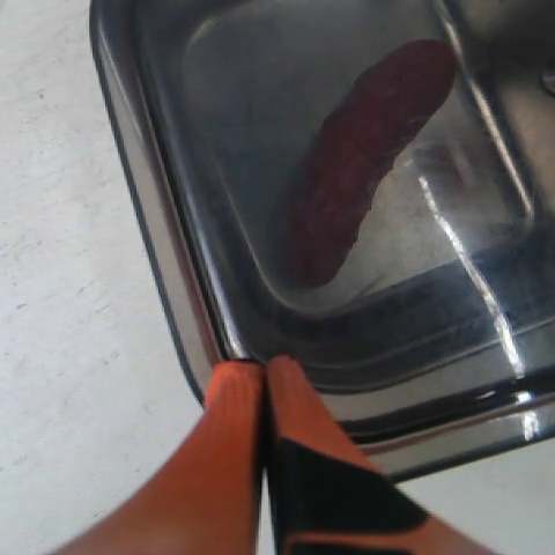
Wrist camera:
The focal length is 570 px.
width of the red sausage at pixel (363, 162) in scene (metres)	0.03
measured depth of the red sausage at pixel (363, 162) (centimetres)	19
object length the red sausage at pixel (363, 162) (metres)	0.09
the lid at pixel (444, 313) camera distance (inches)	8
